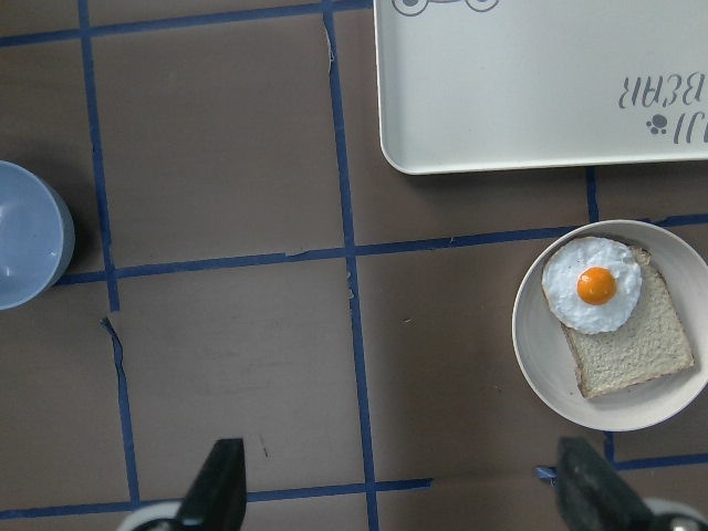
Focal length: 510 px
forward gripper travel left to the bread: 321 millimeters
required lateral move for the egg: right
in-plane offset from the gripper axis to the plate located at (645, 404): 262 millimeters to the right and 111 millimeters down
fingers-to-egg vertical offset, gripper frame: 10 millimeters up
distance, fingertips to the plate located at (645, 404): 430 millimeters
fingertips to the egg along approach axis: 311 millimeters
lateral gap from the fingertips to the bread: 259 millimeters to the right
